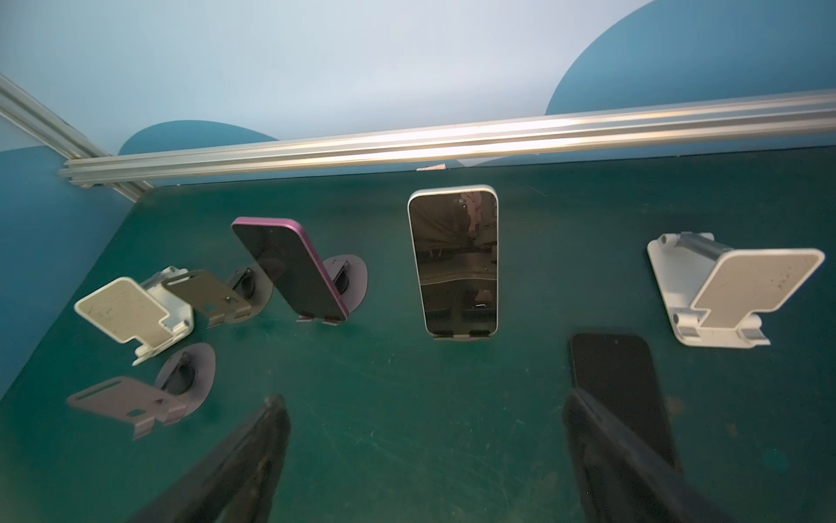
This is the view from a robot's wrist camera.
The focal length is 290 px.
If the robot picked up the dark phone near (277,242), it would carry it to the phone stand near (718,282) by moving it to the right in the frame.
The silver phone near (454,215), when compared with the phone stand near (718,282) in the photo, sits on the left.
